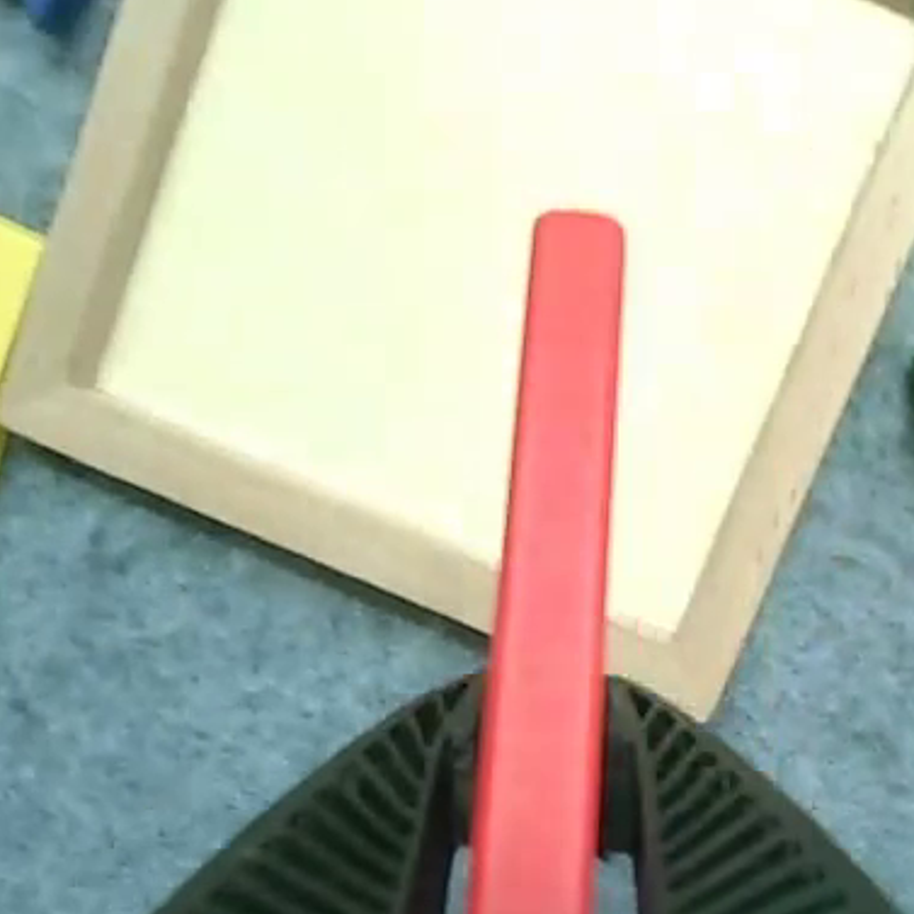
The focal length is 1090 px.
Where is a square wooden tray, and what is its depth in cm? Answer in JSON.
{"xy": [847, 379], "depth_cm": 16.7}
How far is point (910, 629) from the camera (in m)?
0.179
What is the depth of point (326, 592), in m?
0.185
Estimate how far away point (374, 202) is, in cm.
17.4
